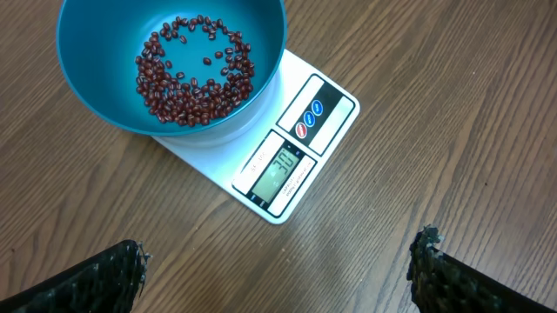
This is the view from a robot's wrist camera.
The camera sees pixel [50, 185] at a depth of 11.1 in.
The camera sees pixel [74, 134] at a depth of 11.5 in.
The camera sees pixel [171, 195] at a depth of 11.1 in.
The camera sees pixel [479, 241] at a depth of 11.0 in.
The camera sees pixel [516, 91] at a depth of 12.3 in.
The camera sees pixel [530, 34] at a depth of 12.8 in.
